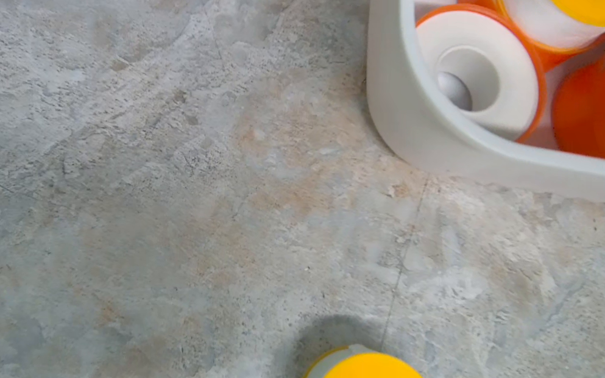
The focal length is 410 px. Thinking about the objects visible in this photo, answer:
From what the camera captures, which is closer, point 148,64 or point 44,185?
point 44,185

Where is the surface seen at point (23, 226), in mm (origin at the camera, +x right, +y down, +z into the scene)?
(-130, 16, 171)

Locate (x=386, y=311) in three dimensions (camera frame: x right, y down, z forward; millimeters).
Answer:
(39, 56, 211)

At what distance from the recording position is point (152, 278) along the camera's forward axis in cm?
18.2

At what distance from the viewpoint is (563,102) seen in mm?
239

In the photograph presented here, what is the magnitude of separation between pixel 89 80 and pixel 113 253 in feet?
0.272

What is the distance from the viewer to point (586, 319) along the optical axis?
0.762 ft

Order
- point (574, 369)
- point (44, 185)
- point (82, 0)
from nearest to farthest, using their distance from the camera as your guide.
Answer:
point (44, 185) → point (82, 0) → point (574, 369)

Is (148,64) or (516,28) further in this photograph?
(516,28)

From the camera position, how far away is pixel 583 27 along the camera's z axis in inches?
8.43

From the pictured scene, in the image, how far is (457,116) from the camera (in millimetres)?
159

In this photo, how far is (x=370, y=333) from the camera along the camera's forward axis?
207 mm

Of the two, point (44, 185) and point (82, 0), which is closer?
point (44, 185)

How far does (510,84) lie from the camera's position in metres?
0.221

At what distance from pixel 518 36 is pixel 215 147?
0.160 meters

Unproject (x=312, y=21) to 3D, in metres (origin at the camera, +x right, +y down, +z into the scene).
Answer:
(0.003, -0.086, 0.230)

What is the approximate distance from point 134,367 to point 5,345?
5.7 cm

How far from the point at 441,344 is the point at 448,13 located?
0.152 metres

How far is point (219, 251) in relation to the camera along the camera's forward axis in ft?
0.634

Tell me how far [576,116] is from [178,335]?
219 millimetres

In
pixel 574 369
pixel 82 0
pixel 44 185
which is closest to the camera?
pixel 44 185

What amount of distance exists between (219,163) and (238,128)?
20mm

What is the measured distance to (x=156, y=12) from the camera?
208 millimetres
